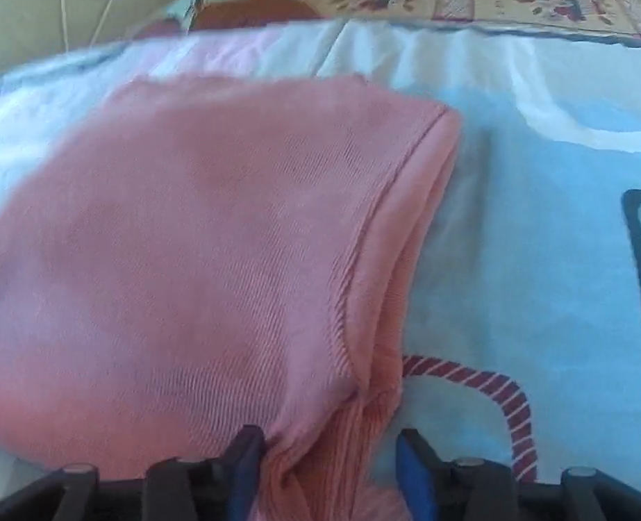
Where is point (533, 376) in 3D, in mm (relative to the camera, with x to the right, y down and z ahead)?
(78, 41, 175)

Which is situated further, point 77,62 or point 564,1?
point 564,1

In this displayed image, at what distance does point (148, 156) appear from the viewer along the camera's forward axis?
10.35 inches

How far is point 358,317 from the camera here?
15.2 centimetres

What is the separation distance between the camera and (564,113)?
29.6 centimetres

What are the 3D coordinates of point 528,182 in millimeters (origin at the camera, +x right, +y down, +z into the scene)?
(107, -43, 253)

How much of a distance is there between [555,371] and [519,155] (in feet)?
0.461

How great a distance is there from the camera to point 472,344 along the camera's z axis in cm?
19.0

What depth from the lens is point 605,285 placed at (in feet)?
0.649

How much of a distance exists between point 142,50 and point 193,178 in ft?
1.218

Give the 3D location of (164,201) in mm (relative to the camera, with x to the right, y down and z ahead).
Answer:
(-72, -28, 230)

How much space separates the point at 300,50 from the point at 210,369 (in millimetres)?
344

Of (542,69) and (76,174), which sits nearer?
(76,174)

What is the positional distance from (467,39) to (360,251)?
0.310m

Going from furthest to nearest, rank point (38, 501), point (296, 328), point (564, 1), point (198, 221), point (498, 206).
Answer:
point (564, 1) → point (498, 206) → point (198, 221) → point (296, 328) → point (38, 501)

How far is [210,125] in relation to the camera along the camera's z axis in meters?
0.279

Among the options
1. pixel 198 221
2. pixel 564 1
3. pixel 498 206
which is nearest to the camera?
pixel 198 221

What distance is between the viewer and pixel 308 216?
0.193 metres

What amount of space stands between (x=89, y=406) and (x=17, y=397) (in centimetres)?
3.8

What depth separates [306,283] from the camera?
6.65 inches

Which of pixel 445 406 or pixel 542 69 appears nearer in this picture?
pixel 445 406

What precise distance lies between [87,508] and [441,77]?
13.72 inches

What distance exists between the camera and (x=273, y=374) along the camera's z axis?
0.503 ft
